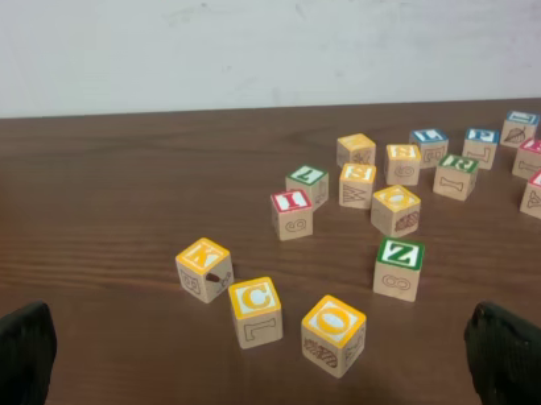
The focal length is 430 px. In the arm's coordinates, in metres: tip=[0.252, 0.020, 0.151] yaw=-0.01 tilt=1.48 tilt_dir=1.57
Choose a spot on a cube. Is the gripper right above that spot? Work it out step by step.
Cube: pixel (334, 327)
Where the gripper would land: below the image
Error right in the image ~ 0.037 m
Error up in the image ~ 0.106 m
Image right, in the arm's axes = (cos(yaw), sin(yaw)) = (cos(-0.01), sin(-0.01)) = (1.000, -0.010)
Image up, in the arm's axes = (-sin(yaw), cos(yaw)) = (0.010, 1.000)
Move = error right * image right + error up * image up = 0.037 * (1.000, -0.010) + 0.106 * (0.010, 1.000) = (0.038, 0.106) m
Target = tip + move = (0.252, 0.020) + (0.038, 0.106) = (0.290, 0.126) m
Distance to move = sqrt(0.038**2 + 0.106**2) = 0.113 m
Lined up (within 0.02 m)? 0.113 >= 0.02, so no
